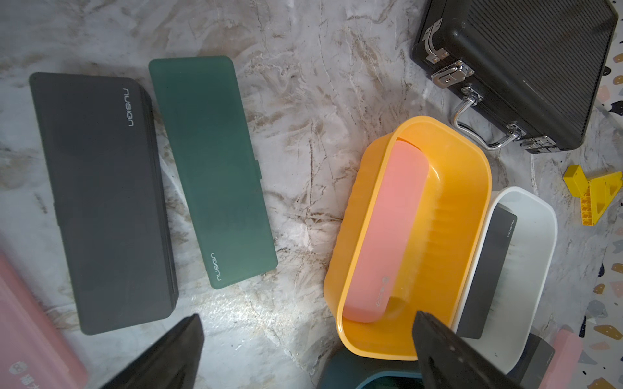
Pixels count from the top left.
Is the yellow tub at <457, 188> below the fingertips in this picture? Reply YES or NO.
NO
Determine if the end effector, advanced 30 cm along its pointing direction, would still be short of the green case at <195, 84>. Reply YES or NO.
NO
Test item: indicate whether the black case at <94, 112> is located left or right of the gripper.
Left
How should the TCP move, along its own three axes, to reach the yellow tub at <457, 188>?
20.3 cm right, 2.9 cm down and 20.9 cm forward
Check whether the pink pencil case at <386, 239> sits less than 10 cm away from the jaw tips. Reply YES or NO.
NO
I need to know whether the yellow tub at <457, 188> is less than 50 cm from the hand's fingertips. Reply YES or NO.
YES
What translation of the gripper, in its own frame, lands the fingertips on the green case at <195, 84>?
9.7 cm left, 8.8 cm up and 15.0 cm forward
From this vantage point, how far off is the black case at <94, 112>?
16.8 cm
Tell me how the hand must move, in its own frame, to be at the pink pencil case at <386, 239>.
9.8 cm right, 7.4 cm down and 16.1 cm forward
